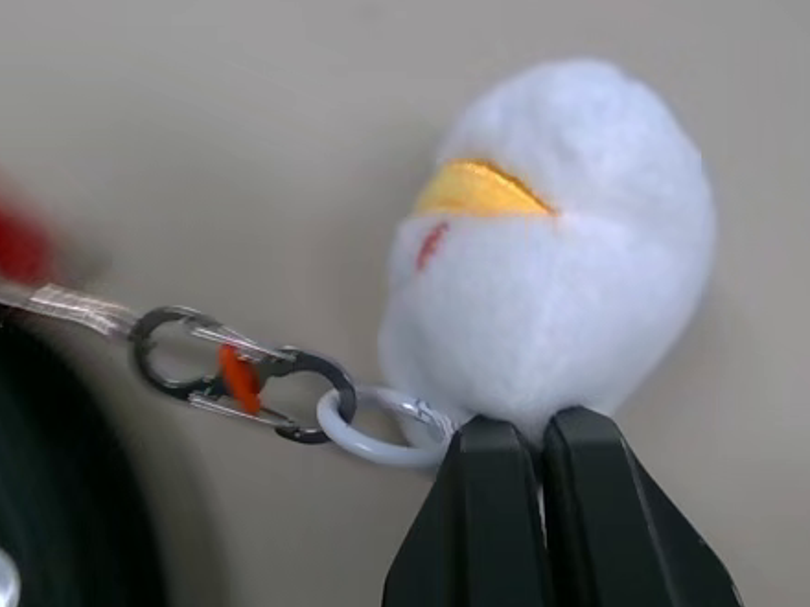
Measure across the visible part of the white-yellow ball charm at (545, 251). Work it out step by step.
True size ≈ 4.6 cm
Endpoints: (424, 187), (686, 326)
Size in the image = sqrt((686 - 424)^2 + (326 - 187)^2) = 297 px
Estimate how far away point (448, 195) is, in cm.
10.6
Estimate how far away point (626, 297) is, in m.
0.10
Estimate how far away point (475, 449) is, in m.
0.08
